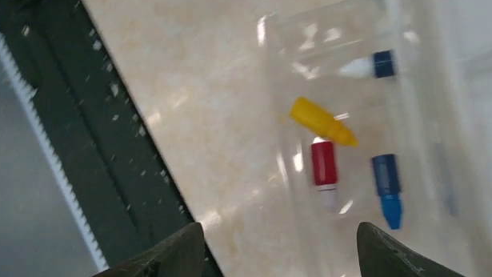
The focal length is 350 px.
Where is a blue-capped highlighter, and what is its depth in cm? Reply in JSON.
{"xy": [384, 163], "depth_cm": 26.9}
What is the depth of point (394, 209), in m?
0.27
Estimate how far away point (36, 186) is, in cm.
42.5
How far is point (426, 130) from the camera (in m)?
0.22
